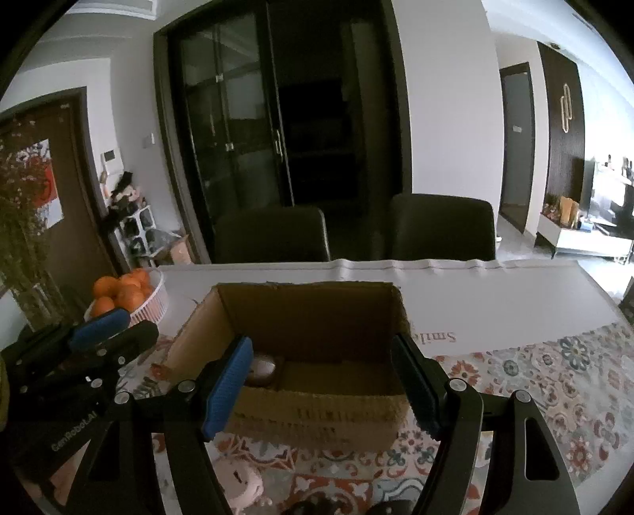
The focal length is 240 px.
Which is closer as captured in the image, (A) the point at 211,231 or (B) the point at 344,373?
(B) the point at 344,373

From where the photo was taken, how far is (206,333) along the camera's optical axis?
0.276 metres

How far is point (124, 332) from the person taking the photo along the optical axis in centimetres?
10.7

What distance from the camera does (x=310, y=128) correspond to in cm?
129.6

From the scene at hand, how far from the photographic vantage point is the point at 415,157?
114.4 centimetres

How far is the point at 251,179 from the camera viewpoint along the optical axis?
1.479m

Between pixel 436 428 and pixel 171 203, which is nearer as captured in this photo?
pixel 436 428

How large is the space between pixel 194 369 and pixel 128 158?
2040mm

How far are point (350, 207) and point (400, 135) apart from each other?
23.17 inches

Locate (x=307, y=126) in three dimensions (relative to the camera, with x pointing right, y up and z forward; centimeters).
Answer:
(-7.9, 88.6, 128.9)

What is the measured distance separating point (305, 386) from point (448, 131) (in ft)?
4.477

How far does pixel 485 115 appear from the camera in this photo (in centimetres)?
91.6

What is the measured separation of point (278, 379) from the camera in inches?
13.18

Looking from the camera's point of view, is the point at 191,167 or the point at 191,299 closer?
the point at 191,299

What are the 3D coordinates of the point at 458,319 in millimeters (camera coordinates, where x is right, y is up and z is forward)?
(256, -87, 396)

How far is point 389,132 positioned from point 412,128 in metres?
0.243

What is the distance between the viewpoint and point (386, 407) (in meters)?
0.151

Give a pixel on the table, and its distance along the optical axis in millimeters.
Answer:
(495, 293), 433 millimeters
